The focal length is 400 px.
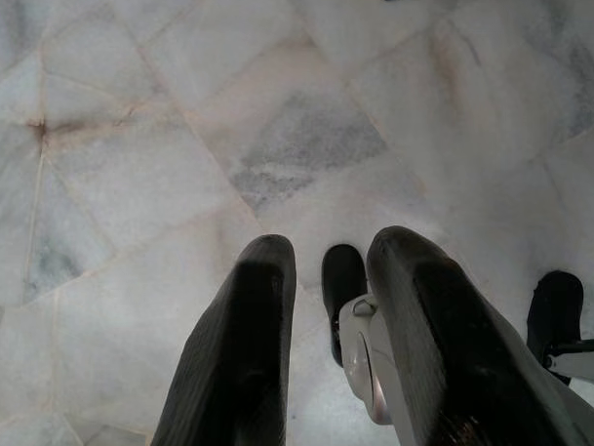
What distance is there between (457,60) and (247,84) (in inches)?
14.10

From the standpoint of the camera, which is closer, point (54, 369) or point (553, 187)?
point (553, 187)

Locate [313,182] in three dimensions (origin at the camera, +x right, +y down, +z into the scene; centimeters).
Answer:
(2.9, -6.7, 66.7)

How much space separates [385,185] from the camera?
0.657 metres

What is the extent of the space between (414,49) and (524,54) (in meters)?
0.182

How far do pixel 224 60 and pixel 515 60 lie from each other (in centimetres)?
49.1

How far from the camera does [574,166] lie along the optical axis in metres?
0.634

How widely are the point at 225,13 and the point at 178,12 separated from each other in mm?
84

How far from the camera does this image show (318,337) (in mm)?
663

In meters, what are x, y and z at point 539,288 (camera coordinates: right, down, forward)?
(0.398, 0.107, 0.635)

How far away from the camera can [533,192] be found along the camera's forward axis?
0.638m

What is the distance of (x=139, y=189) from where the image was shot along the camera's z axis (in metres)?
0.695

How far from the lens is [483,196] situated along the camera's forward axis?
64.5 cm

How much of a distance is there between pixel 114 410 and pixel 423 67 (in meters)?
0.794

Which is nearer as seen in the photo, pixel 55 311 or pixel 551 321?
pixel 551 321

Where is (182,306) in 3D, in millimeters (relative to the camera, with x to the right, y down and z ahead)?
(-196, 145, 687)

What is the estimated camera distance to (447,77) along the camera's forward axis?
65.3 cm

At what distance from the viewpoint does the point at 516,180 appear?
641 millimetres

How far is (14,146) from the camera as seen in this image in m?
0.715

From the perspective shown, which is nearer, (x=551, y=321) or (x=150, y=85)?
(x=551, y=321)

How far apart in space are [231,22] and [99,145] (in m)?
0.317
